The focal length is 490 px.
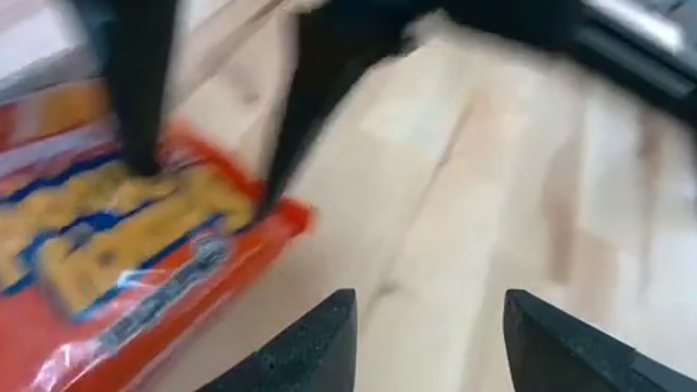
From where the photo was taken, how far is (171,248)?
156 millimetres

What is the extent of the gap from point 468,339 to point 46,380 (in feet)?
0.498

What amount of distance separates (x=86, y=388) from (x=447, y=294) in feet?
0.468

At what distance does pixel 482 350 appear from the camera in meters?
0.204

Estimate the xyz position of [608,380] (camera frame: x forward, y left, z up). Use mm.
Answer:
(61, -35, -25)

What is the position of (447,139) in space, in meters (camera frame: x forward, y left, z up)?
(0.282, -0.058, 0.033)

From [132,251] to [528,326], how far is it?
118 mm

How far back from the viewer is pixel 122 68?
0.495 ft

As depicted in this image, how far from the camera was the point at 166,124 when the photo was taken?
0.173 m

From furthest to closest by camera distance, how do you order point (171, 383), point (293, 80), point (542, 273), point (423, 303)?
point (542, 273) → point (423, 303) → point (171, 383) → point (293, 80)

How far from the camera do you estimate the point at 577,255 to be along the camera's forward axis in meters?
0.256

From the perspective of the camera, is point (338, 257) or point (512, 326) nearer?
point (512, 326)

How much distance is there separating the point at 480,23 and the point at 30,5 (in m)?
0.234

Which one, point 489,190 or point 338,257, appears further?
point 489,190

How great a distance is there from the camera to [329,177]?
0.240 meters

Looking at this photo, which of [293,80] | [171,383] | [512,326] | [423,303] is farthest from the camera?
[423,303]

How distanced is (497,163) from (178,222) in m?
0.188

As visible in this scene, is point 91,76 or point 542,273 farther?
point 542,273

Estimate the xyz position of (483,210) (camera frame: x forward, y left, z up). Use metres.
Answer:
(0.256, -0.072, -0.008)

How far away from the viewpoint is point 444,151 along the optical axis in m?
0.275

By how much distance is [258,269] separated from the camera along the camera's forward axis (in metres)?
0.173

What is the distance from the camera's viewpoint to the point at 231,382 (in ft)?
0.213
